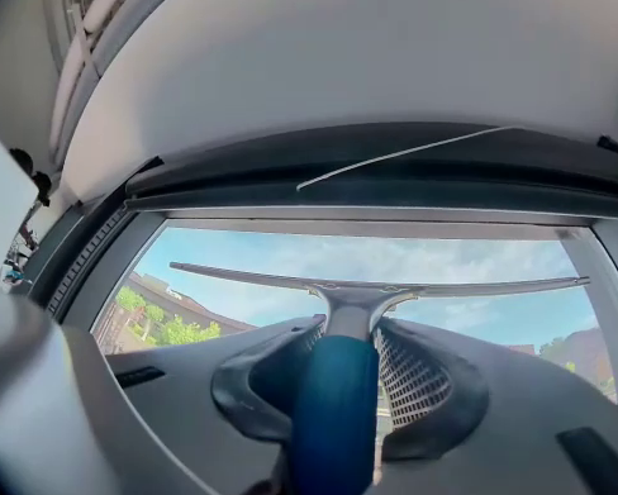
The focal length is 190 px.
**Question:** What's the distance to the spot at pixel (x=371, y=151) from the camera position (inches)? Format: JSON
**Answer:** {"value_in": 5.3}

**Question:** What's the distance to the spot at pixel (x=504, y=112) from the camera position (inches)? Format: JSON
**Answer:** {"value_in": 3.9}

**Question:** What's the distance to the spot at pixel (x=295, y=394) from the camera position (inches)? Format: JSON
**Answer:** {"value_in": 3.4}

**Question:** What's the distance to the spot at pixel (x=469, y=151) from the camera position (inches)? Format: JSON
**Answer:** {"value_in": 4.0}

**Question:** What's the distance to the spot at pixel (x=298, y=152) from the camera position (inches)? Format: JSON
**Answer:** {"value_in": 6.4}

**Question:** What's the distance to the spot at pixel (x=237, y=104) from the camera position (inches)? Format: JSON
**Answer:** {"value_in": 8.1}

